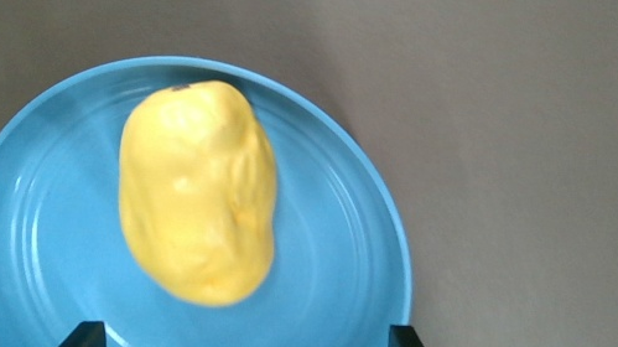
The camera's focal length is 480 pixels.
[request] Which side of the yellow-orange potato at pixel 201,191 do I nudge, right or left, so it ends up closer to the middle of the image?
[reply] Left.
[request] If you pull the yellow-orange potato at pixel 201,191 toward the centre of the photo, on which side of it are you, left or right?
[reply] Right.
